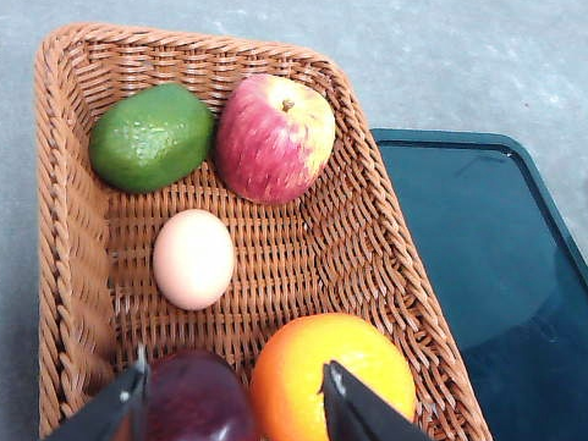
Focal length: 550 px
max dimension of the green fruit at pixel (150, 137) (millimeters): 76
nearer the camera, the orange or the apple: orange
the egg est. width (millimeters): 44
